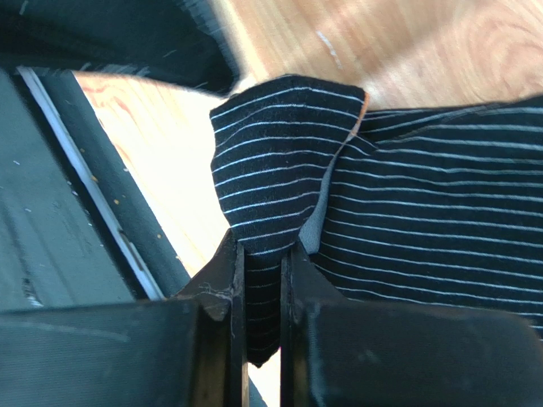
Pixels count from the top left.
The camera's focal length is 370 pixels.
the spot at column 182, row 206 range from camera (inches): 7.3
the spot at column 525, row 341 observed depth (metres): 0.032
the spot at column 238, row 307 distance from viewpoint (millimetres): 82
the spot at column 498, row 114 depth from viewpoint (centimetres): 12.9
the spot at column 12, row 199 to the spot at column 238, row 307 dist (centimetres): 21.0
